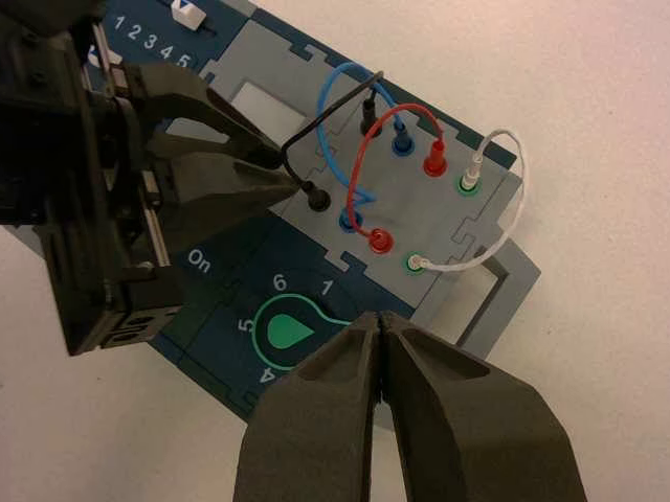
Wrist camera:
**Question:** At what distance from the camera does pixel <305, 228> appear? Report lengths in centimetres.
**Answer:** Roughly 26.9 cm from the viewpoint.

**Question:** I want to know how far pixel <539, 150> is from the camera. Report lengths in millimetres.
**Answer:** The depth is 338 mm.

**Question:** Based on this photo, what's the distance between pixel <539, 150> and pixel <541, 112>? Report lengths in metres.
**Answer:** approx 0.031 m

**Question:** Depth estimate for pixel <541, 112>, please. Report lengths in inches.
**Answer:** 13.5 in.

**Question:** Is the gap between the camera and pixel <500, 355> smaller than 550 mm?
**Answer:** Yes

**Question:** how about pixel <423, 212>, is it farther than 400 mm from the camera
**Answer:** No

